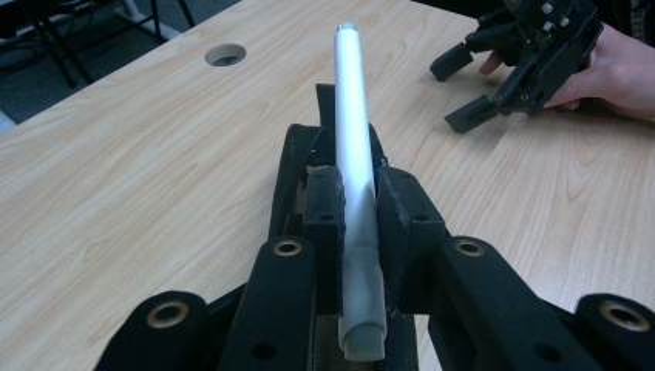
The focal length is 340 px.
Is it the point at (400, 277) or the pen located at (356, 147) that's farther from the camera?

the pen located at (356, 147)

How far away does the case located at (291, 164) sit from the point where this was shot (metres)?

Somewhere near 0.21 m.

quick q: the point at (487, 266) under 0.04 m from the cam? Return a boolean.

false

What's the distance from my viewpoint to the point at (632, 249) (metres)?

Maybe 0.24 m.

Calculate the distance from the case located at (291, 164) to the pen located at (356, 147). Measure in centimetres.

Best guess: 9 cm.

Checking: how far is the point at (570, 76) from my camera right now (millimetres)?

Approximately 280 mm.

